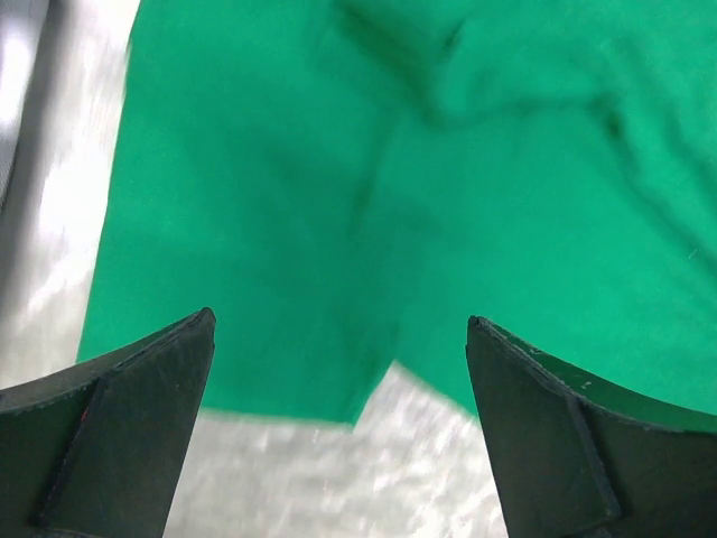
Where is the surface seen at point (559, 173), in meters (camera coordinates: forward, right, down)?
(0.272, 0.126, -0.062)

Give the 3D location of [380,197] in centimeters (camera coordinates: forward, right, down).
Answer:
(25.0, 1.3, -4.2)

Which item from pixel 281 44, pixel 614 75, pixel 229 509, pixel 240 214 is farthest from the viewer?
pixel 229 509

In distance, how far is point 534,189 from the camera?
272mm

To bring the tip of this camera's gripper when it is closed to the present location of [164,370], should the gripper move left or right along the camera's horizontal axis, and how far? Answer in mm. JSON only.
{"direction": "left", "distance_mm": 43}

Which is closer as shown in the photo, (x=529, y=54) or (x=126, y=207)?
(x=126, y=207)

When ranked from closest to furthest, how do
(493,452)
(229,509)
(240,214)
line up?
1. (493,452)
2. (240,214)
3. (229,509)

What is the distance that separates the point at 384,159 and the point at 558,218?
0.411 ft

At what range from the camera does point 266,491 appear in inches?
11.75

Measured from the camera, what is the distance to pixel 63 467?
0.244ft

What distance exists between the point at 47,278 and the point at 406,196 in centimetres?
19.4

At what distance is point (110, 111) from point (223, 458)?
0.213m

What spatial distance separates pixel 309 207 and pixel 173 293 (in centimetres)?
8.7

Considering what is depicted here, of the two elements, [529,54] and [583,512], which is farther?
[529,54]

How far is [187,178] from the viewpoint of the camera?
0.223m

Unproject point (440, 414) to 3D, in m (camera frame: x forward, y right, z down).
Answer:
(0.315, 0.060, 0.102)

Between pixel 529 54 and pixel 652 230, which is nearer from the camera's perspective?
pixel 529 54

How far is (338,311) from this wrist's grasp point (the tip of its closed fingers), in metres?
0.116

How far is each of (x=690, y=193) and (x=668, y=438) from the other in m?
0.326

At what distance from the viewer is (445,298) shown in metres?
0.281

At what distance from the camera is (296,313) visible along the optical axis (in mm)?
258

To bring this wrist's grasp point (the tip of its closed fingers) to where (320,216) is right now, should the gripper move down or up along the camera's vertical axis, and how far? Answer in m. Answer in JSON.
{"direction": "up", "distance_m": 0.048}

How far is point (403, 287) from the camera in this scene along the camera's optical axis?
271 millimetres

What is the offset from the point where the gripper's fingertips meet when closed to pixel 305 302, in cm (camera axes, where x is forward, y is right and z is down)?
(10.8, -2.4, 0.0)

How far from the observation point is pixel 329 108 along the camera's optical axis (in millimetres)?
228

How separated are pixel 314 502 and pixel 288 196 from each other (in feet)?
0.719

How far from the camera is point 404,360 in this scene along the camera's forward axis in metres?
0.289
